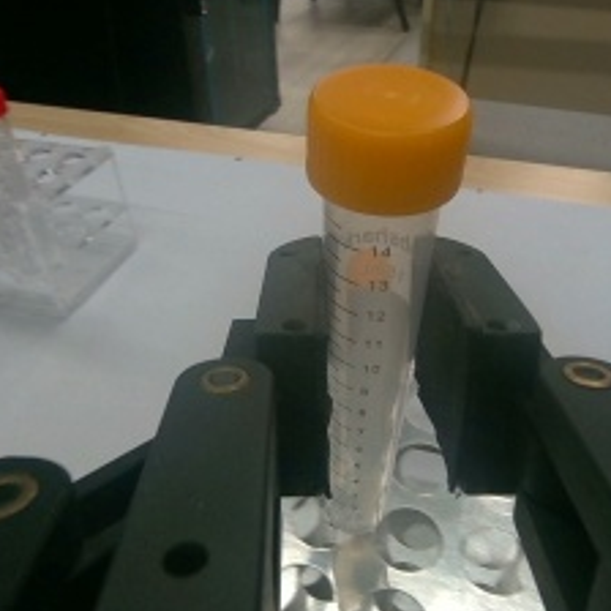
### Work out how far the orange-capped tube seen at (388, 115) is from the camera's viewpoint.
67 mm.

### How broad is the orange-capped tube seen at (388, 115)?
18 mm.

